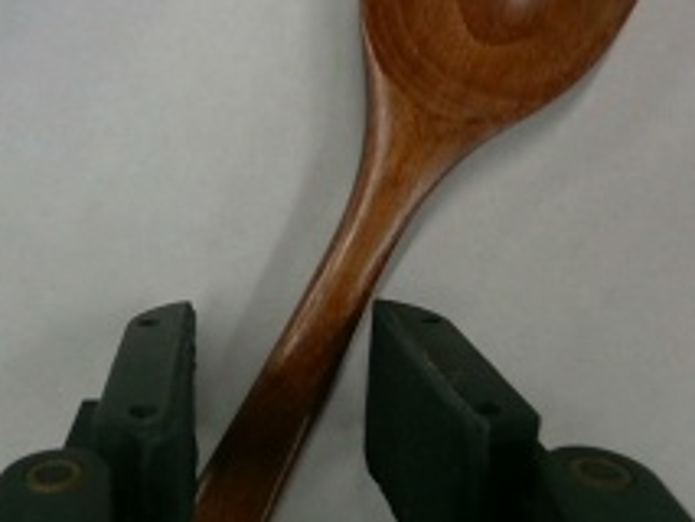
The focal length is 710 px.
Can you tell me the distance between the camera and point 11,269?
0.107m

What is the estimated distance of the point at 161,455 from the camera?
0.065m

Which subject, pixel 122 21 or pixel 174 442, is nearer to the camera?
pixel 174 442

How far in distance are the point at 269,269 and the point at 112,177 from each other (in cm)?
2.9

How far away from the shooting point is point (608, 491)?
68 mm

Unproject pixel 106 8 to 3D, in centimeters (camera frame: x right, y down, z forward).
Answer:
(-4.0, -4.2, 11.4)

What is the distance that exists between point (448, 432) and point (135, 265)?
0.197ft

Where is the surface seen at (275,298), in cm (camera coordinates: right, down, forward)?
(-1.2, 0.6, 11.5)

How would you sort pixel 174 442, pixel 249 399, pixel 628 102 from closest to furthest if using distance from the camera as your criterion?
pixel 174 442 < pixel 249 399 < pixel 628 102

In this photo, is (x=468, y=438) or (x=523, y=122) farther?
(x=523, y=122)

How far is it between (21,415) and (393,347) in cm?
6.2

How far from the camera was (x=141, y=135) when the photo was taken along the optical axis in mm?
113

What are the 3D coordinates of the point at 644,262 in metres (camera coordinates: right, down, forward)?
(0.048, 0.001, 0.125)

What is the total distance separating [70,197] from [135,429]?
57 millimetres

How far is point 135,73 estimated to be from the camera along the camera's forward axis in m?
0.114

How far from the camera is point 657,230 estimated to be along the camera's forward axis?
126 millimetres

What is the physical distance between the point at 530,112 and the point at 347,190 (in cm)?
2.9

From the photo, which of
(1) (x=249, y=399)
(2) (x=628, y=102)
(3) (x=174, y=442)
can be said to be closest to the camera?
(3) (x=174, y=442)

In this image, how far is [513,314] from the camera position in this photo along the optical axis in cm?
12.1

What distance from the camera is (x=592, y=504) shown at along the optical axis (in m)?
0.066

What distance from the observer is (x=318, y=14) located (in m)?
0.120

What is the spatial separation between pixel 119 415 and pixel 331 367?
0.045 meters
